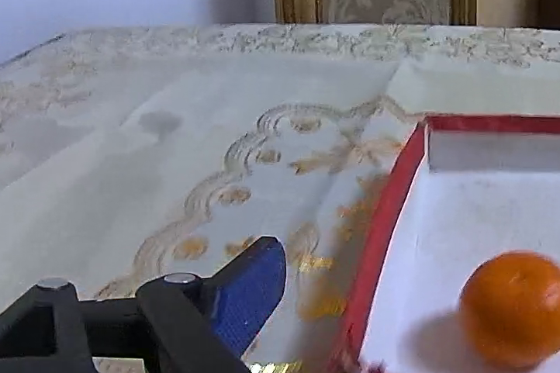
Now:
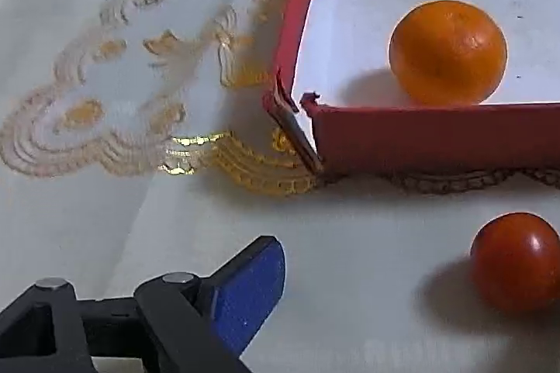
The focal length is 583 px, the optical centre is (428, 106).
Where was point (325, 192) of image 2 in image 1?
out of view
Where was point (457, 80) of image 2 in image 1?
[523, 343]
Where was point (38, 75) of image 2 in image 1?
[118, 262]
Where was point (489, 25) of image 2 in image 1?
[558, 280]
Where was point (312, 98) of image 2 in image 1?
[380, 368]
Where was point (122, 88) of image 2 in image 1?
hidden
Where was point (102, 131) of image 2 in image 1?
hidden
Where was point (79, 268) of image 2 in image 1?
out of view
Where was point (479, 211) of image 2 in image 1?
out of view
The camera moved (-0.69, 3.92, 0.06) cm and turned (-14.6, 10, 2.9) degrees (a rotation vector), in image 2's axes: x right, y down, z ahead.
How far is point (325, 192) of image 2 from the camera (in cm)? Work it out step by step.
In image 1: out of view, so can't triangulate
Depth ≈ 18.7 cm
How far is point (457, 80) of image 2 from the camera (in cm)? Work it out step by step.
In image 1: (523, 343)
Lens distortion: too large to triangulate
Depth ≈ 20.4 cm
